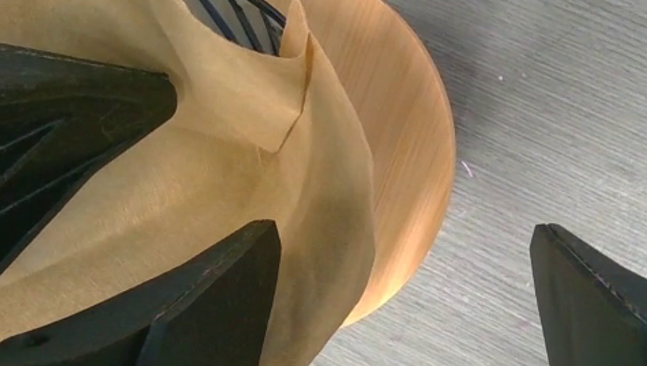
From this vantage point, how far off is the point at (354, 183) in centimetres?

12.7

From this vantage point, how far off is the point at (192, 114) in centimetres?

15.7

From this vantage point, how far off is the point at (405, 8) in centimetres?

30.4

From this vantage point, how far off is the point at (135, 45) in centimetres?

14.5

From this vantage point, how far off is the point at (207, 211) in centimetres?

16.3

From this vantage point, how far off is the point at (136, 93) in centimetres?

14.9

How far is the point at (3, 172) from the point at (207, 211) in centimetres?

4.8

